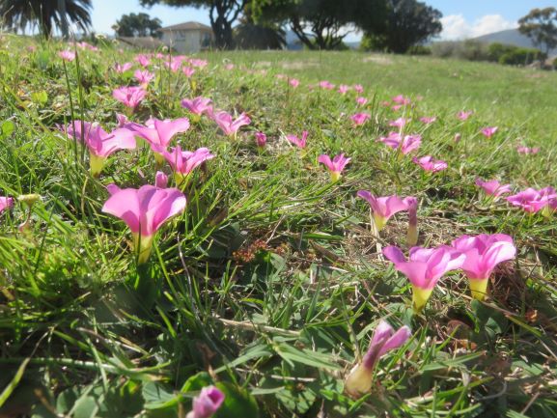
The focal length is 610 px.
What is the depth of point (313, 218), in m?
0.34
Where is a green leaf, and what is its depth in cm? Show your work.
Position in the image: (305, 357)
Edge pixels: (275, 348), (339, 367)
Size in pixels = √((339 - 275)² + (367 - 348)²) = 67 px
Actual size ≈ 2.9 cm
Distance = focal length · actual size / size in pixels = 610 · 2.9 / 67 = 26.4 cm
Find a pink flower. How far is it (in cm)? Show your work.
Position in the image: (144, 211)
Edge pixels: (104, 212), (184, 204)
Size in pixels = √((184 - 104)² + (212 - 204)²) = 80 px
Actual size ≈ 3.6 cm
Distance = focal length · actual size / size in pixels = 610 · 3.6 / 80 = 27.4 cm
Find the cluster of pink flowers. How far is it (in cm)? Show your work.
Position in the image: (453, 260)
Edge pixels: (397, 269), (515, 251)
Size in pixels = √((515 - 397)² + (269 - 251)²) = 119 px
Actual size ≈ 5.5 cm
Distance = focal length · actual size / size in pixels = 610 · 5.5 / 119 = 28.2 cm
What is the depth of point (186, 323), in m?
0.27
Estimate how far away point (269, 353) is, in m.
0.27
